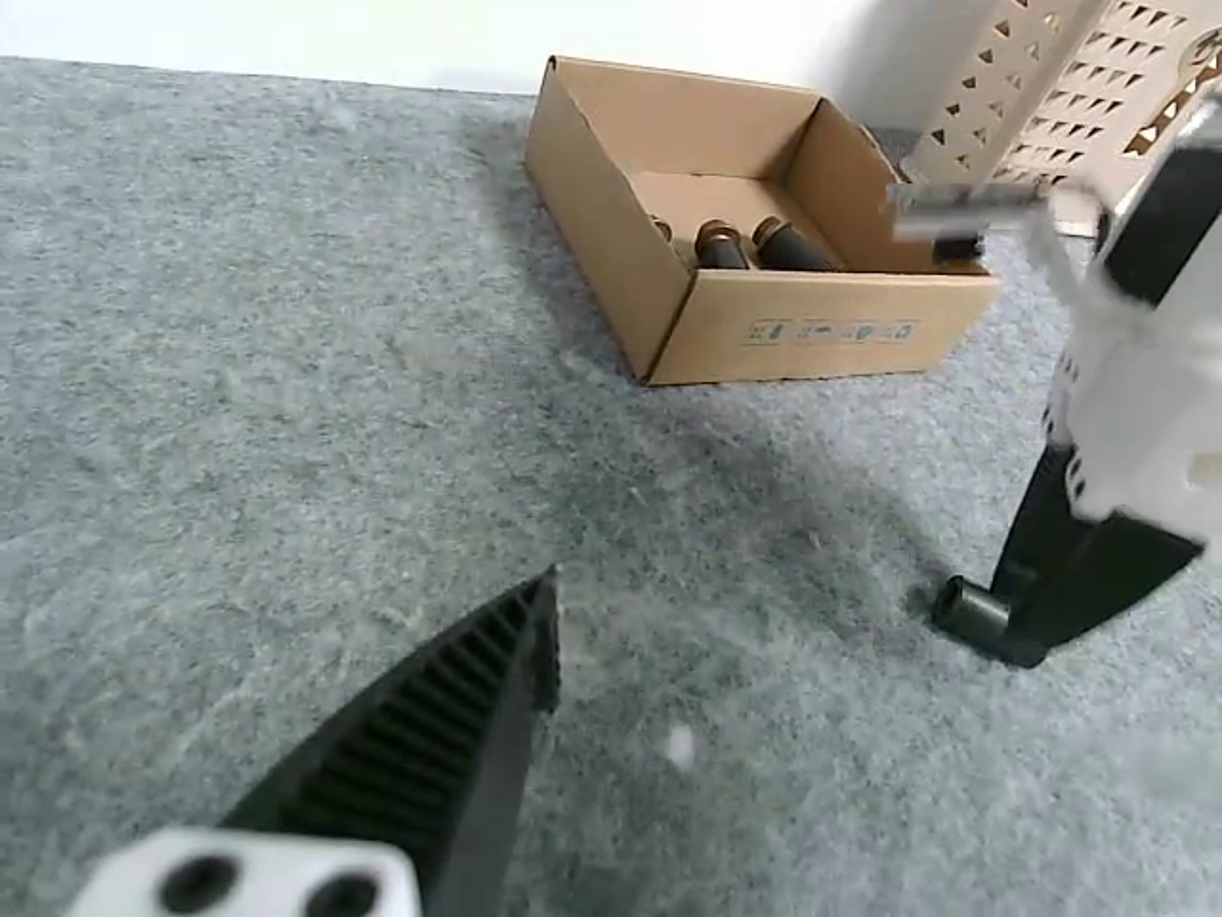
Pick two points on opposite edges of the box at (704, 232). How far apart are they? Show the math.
Real span ≈ 18.3 cm
Endpoints: (553, 214), (981, 267)
Apparent span = √((981 - 553)² + (267 - 214)²) = 431 px
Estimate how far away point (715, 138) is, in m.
0.429
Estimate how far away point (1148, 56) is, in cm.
44.7
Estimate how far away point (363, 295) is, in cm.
30.7
